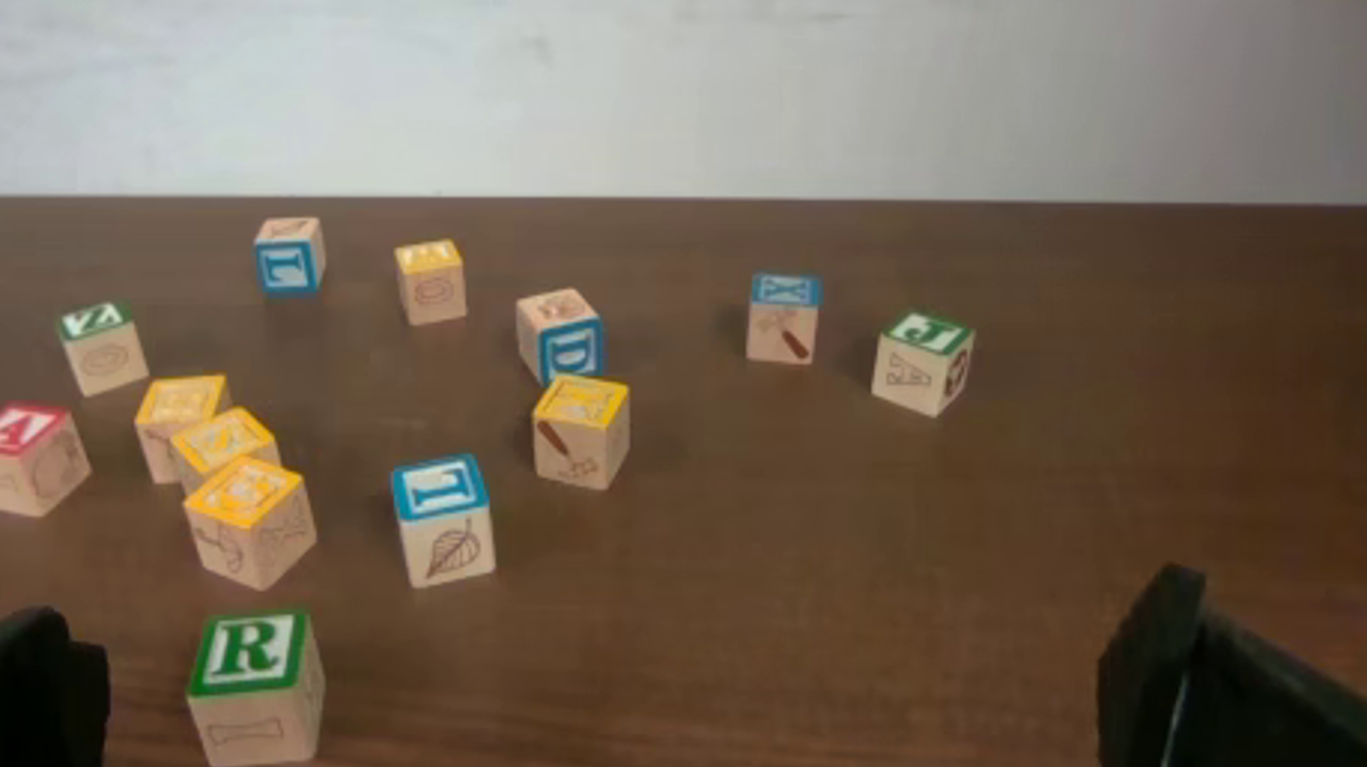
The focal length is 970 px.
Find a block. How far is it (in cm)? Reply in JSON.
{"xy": [258, 658], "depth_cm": 27.6}
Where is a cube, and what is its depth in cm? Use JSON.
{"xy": [19, 452], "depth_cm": 36.7}
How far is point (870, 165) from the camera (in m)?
0.61
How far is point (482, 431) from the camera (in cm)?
41.7
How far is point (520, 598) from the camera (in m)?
0.33
